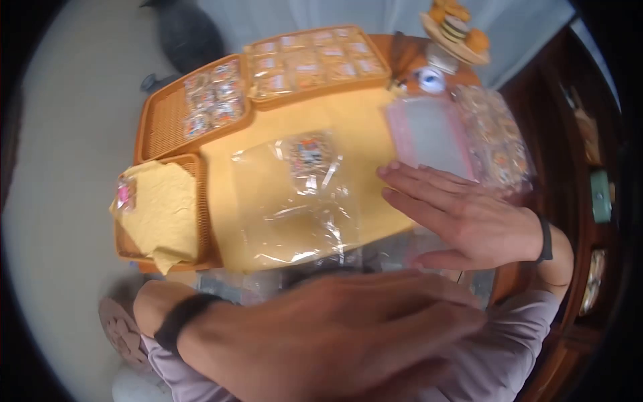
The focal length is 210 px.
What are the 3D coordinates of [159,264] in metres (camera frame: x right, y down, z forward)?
(-0.351, 0.143, 0.331)

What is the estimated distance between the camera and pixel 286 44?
0.430 m

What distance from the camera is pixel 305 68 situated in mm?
416

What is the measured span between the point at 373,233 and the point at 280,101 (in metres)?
0.342

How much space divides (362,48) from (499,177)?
1.543ft

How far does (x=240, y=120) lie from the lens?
1.324ft

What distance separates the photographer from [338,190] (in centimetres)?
40.7

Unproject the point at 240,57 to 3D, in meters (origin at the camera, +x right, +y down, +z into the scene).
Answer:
(-0.212, -0.378, 0.417)

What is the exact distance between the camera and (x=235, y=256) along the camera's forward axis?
1.301 ft

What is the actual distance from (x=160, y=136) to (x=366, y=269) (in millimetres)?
676

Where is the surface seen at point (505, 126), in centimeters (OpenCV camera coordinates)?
(46.6, -18.1, 33.6)

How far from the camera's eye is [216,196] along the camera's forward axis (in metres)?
0.406

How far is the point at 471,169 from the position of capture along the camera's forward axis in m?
0.400

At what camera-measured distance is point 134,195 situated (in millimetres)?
392

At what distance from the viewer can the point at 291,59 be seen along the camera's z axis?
427mm
